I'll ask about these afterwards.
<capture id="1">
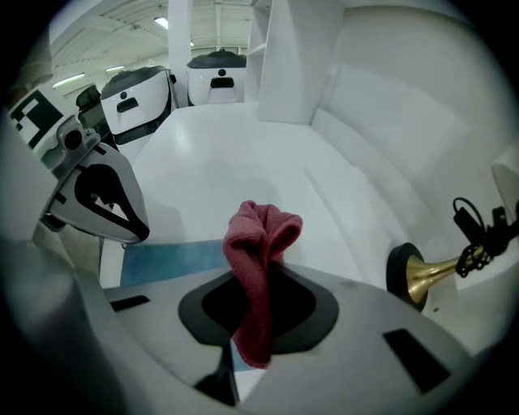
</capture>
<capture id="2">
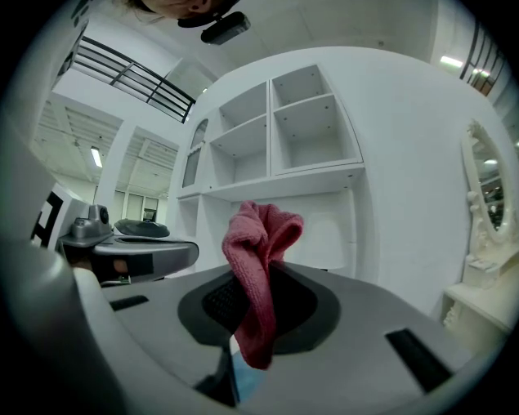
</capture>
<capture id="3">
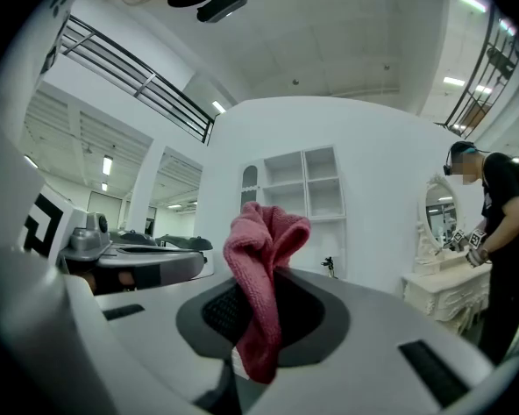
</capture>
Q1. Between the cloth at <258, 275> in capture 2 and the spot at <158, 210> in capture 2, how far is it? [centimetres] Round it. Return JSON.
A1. {"estimate_cm": 592}

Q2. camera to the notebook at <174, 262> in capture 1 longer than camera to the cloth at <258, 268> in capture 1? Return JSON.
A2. {"estimate": true}

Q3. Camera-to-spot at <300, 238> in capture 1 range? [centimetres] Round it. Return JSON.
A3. {"estimate_cm": 16}

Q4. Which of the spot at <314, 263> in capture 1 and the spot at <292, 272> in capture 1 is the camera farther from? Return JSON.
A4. {"estimate": "spot at <314, 263> in capture 1"}

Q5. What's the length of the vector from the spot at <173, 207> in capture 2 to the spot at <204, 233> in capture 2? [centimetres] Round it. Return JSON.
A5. {"estimate_cm": 88}

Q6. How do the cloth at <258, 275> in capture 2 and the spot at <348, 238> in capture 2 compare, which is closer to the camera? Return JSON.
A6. {"estimate": "cloth at <258, 275> in capture 2"}

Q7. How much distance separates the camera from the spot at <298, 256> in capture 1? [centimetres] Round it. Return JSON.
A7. {"estimate_cm": 15}

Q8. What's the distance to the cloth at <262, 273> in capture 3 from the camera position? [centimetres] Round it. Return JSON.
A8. {"estimate_cm": 9}

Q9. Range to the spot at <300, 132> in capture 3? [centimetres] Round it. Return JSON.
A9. {"estimate_cm": 116}

